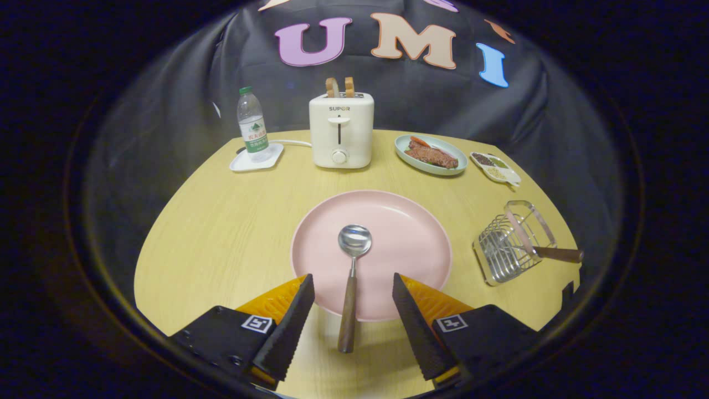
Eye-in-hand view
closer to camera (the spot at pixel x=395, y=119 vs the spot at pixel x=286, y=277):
the spot at pixel x=286, y=277
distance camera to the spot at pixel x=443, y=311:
0.081 m
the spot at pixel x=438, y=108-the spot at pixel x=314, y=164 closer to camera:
the spot at pixel x=314, y=164
